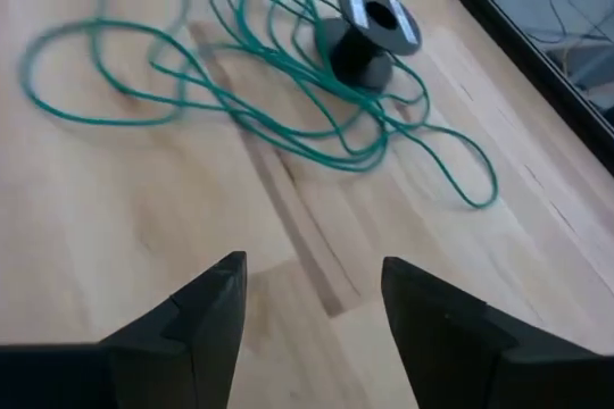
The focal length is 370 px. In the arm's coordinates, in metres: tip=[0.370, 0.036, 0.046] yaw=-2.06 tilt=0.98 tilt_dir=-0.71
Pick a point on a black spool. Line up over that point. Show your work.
Black spool: pixel (373, 41)
Going straight down, the gripper lands at: (267, 321)
Offset right in the picture: about 0.052 m
Offset up in the picture: about 0.165 m
Picture right, in the arm's axes = (cos(yaw), sin(yaw)) = (cos(-2.06), sin(-2.06)) = (-0.470, -0.883)
Picture up, in the arm's axes = (-sin(yaw), cos(yaw)) = (0.883, -0.470)
Move = offset right * picture right + offset up * picture up = 0.052 * (-0.470, -0.883) + 0.165 * (0.883, -0.470) = (0.121, -0.123) m
Target = tip + move = (0.370, 0.036) + (0.121, -0.123) = (0.491, -0.087) m
Length of the move = sqrt(0.121^2 + (-0.123)^2) = 0.173 m
Lined up before moving (within 0.02 m)? 0.173 >= 0.02, so no
